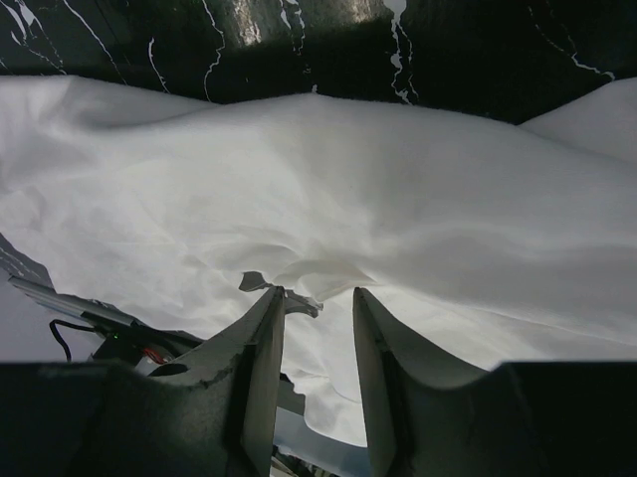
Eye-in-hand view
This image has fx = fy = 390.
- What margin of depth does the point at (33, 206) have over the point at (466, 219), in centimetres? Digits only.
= 22.6
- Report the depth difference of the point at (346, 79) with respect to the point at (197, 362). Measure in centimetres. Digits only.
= 6.2
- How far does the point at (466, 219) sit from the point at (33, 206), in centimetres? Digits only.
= 38.5
